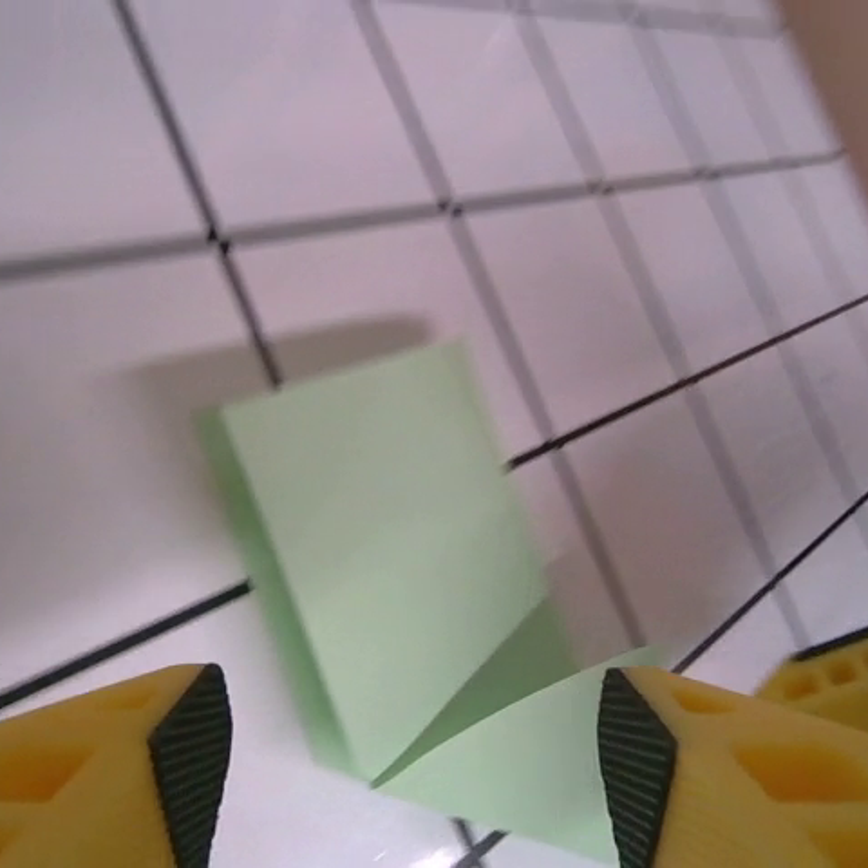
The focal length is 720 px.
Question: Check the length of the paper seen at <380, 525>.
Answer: 14.7 cm.

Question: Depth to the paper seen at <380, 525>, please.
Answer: 22.4 cm.

